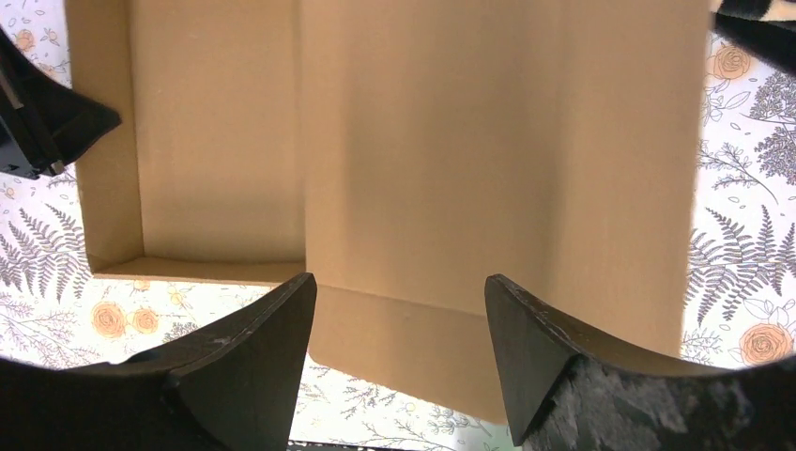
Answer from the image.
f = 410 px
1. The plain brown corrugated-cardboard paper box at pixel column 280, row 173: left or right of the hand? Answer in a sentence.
The plain brown corrugated-cardboard paper box at pixel column 280, row 173 is positioned to the gripper's left.
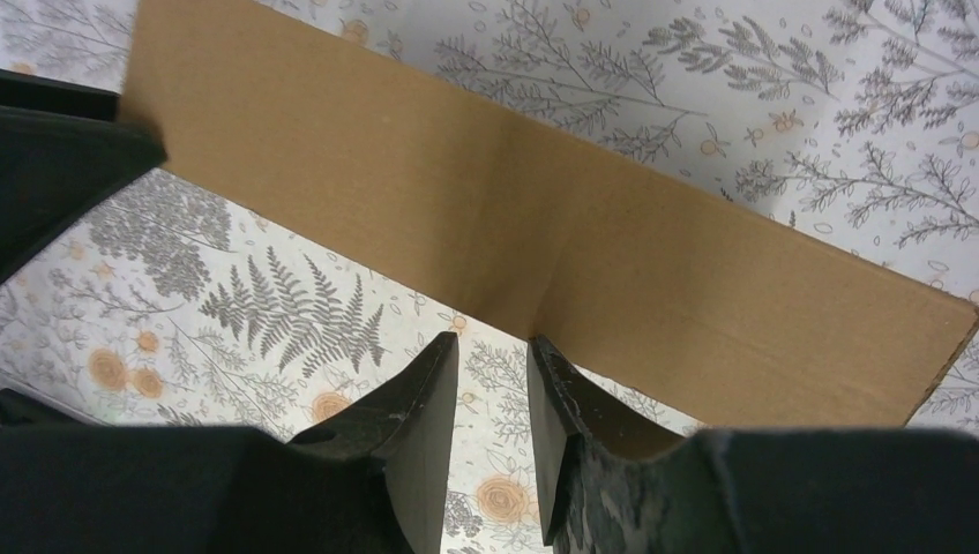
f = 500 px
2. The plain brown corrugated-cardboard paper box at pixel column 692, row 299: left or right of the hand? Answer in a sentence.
The plain brown corrugated-cardboard paper box at pixel column 692, row 299 is positioned to the gripper's right.
